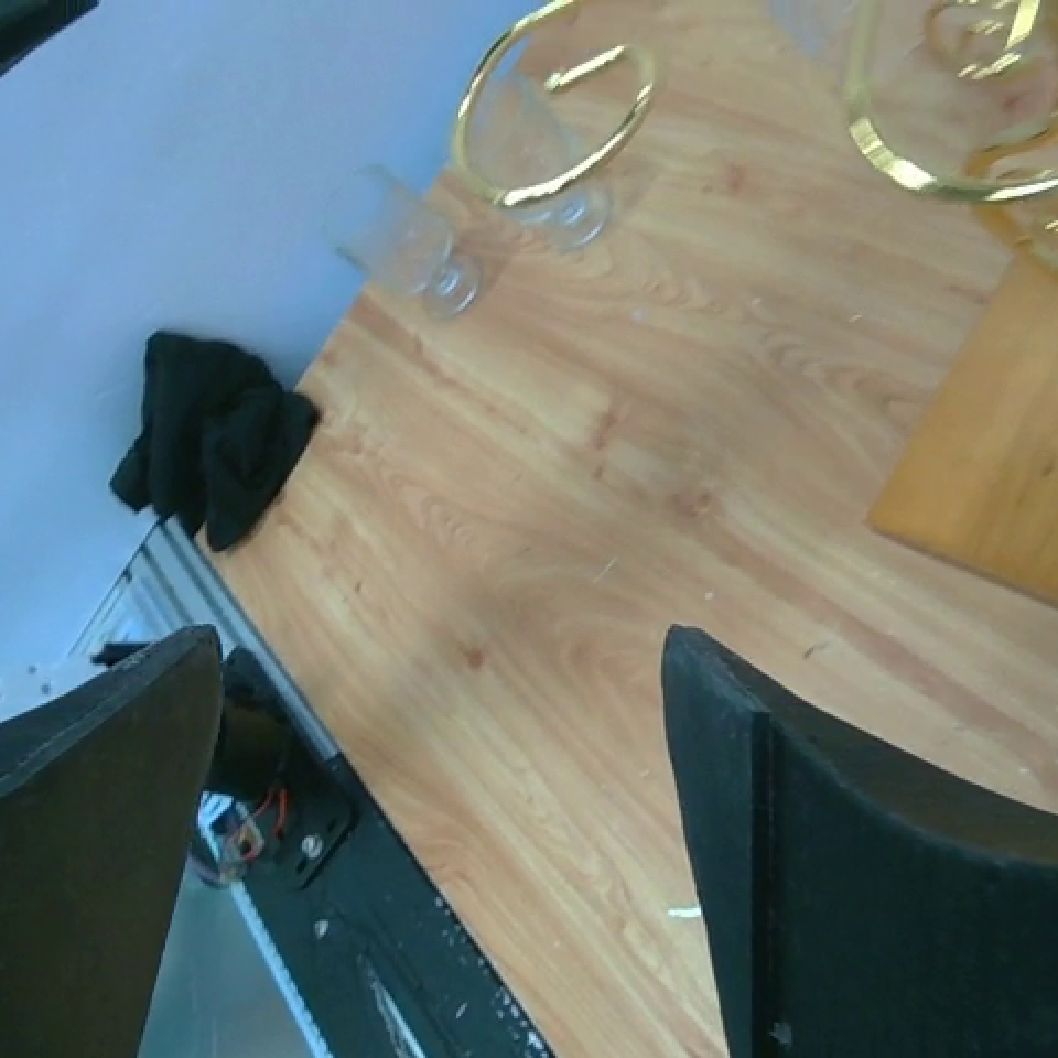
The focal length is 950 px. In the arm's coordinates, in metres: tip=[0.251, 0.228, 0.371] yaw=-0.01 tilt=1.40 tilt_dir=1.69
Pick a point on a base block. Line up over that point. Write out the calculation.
Base block: pixel (1052, 483)
Where the gripper would land: (949, 886)
Gap right in the picture ≈ 0.082 m
Gap up in the picture ≈ 0.158 m
Picture right, in the arm's axes = (cos(yaw), sin(yaw)) = (cos(-0.01), sin(-0.01)) = (1.000, -0.010)
Picture up, in the arm's axes = (-sin(yaw), cos(yaw)) = (0.010, 1.000)
Move = gap right × picture right + gap up × picture up = 0.082 × (1.000, -0.010) + 0.158 × (0.010, 1.000) = (0.084, 0.157) m
Goal = tip + move = (0.251, 0.228) + (0.084, 0.157) = (0.335, 0.385) m
Distance to move = √(0.084² + 0.157²) = 0.178 m
Lined up to begin with (within 0.02 m)? 0.178 ≥ 0.02, so no
